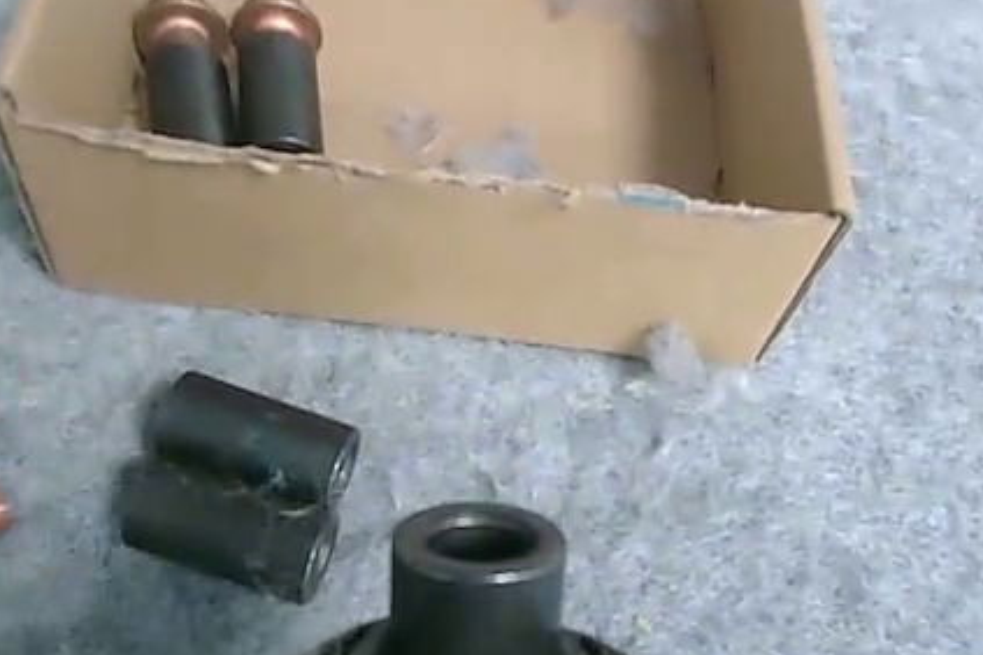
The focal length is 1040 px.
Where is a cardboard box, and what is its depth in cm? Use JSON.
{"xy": [586, 147], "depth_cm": 25.8}
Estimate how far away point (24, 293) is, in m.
0.210
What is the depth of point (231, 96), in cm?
23.3
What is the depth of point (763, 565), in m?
0.209
